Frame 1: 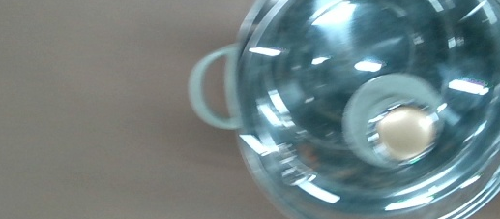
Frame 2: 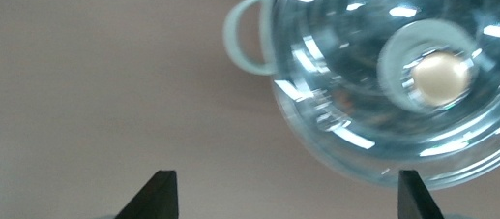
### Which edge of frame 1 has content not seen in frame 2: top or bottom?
top

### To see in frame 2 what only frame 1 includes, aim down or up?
up

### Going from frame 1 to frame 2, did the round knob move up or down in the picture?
up

